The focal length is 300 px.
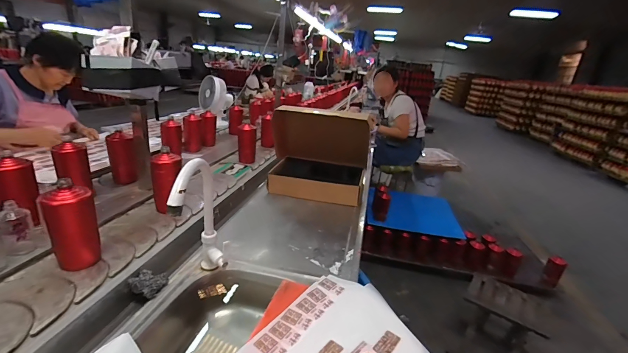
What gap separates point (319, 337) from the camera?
0.54 metres

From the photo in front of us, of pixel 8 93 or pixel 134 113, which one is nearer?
pixel 134 113

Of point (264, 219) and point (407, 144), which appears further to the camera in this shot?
point (407, 144)

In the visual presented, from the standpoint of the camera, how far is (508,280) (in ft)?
5.82

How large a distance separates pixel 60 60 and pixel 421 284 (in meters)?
2.15

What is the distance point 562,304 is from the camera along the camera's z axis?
5.472ft

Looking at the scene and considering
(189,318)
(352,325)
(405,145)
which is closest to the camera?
(352,325)

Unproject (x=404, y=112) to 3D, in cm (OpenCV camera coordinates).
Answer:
(67.4, -48.0, 222.6)

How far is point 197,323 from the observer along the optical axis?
2.306 ft

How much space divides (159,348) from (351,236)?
542mm

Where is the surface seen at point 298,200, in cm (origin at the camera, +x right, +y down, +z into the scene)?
(-5.5, 8.7, 108.6)

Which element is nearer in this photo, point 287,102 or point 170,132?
point 170,132

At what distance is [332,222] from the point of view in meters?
0.96

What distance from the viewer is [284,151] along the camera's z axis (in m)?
1.28

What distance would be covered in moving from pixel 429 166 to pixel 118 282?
99.57 inches

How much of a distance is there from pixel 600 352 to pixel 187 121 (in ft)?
7.06

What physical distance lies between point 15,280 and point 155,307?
0.28 metres

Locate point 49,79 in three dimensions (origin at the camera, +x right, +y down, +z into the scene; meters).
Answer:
(-1.187, -0.437, 1.337)

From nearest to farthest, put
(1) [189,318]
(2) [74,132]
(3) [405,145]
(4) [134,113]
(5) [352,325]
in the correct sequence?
(5) [352,325] → (1) [189,318] → (4) [134,113] → (2) [74,132] → (3) [405,145]

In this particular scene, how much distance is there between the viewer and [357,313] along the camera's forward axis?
59.8cm

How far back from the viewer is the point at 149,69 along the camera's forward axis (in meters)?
0.84

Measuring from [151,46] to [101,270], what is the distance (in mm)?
598

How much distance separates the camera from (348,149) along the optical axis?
1.16 meters
